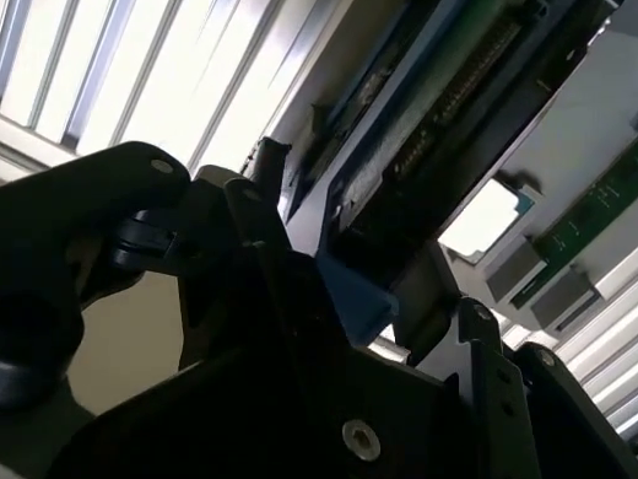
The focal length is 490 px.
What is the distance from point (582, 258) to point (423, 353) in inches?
7.61

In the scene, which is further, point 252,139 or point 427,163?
point 252,139

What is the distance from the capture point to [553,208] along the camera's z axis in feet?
0.839

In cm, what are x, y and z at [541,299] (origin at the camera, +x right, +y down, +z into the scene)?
(13.0, 3.5, 28.2)

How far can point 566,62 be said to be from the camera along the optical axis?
8.0cm

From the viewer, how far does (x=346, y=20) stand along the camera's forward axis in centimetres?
21.5

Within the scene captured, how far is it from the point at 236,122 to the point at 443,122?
0.567 feet

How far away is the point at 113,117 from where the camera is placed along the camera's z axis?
0.247 metres

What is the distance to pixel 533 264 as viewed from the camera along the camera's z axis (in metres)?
0.254

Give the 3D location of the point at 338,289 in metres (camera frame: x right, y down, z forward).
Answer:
(0.004, 0.011, 0.106)

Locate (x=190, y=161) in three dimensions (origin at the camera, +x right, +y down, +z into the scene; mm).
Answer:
(-68, -41, 258)

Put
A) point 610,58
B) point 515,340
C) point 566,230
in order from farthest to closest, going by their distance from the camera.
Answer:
point 515,340, point 566,230, point 610,58

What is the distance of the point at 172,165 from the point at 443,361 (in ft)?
0.241

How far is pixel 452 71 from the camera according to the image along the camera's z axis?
3.56 inches

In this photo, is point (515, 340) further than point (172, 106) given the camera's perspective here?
Yes

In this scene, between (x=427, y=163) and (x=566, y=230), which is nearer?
(x=427, y=163)

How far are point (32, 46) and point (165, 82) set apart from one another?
0.064 metres

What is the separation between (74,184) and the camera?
0.088 meters

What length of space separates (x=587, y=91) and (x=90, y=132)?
0.810 ft

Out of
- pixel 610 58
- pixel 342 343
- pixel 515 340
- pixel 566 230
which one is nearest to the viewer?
pixel 342 343

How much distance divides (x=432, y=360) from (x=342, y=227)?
3.8cm

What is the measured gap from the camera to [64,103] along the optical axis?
245mm

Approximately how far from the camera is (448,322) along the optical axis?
0.400 ft
